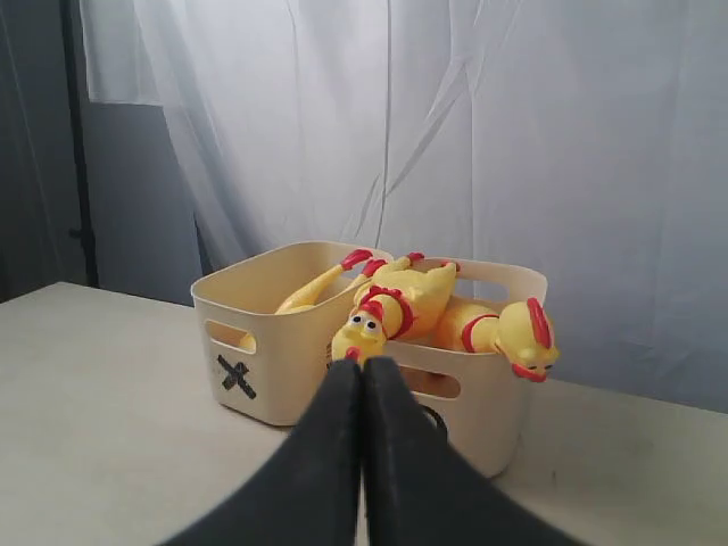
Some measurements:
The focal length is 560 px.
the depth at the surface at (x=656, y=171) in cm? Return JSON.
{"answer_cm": 70.2}
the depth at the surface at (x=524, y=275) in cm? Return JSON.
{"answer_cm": 68.3}
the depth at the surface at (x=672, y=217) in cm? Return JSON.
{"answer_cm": 70.9}
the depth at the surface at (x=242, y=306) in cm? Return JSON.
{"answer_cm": 73.9}
